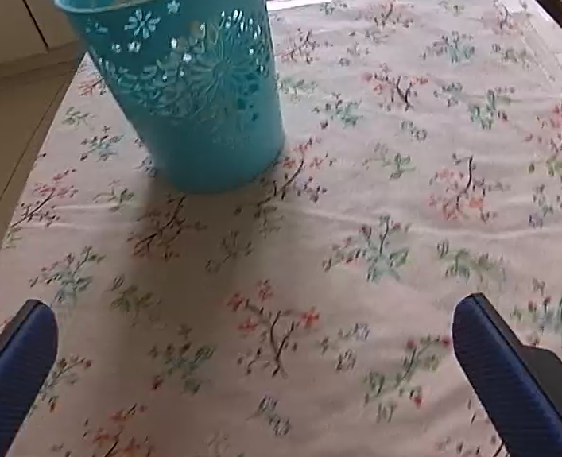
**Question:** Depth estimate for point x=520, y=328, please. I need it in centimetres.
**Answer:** Point x=520, y=328 sits 23.5 cm from the camera.

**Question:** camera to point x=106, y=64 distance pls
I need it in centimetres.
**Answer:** Along the camera's viewing axis, point x=106, y=64 is 25.3 cm out.

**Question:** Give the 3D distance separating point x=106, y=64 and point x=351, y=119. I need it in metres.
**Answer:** Point x=106, y=64 and point x=351, y=119 sit about 0.188 m from each other.

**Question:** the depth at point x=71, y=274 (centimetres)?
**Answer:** From where the picture was taken, point x=71, y=274 is about 31.5 cm away.

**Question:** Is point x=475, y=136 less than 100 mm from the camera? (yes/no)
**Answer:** No.

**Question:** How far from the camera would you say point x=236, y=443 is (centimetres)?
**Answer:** Looking through the camera, point x=236, y=443 is about 22.9 cm away.

